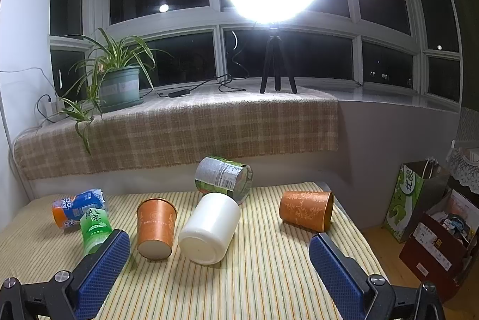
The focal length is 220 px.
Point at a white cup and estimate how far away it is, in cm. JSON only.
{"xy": [205, 237], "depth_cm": 27.5}
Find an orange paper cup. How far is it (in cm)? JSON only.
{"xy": [308, 209], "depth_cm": 32.0}
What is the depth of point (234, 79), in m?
1.154
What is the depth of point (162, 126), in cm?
45.6
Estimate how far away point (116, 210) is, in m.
0.446
